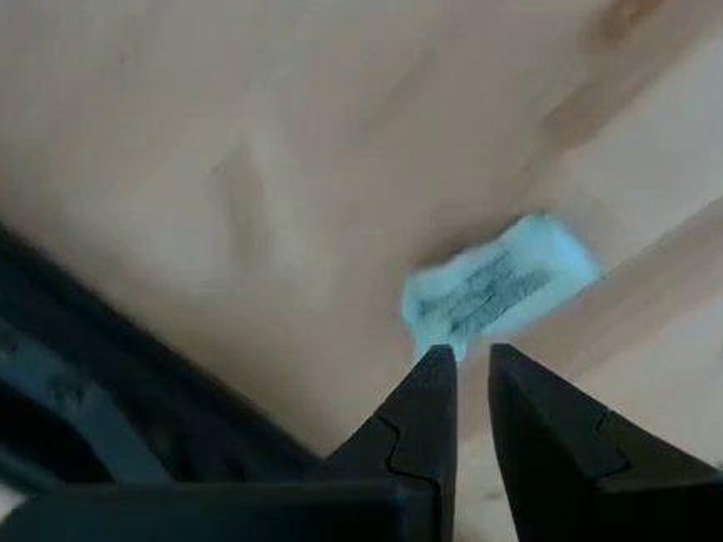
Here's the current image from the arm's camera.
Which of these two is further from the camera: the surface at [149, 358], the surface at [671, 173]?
The surface at [149, 358].
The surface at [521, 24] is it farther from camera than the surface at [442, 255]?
No.
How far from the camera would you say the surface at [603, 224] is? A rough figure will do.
5 in.
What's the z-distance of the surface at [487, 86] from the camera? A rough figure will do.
5 in.
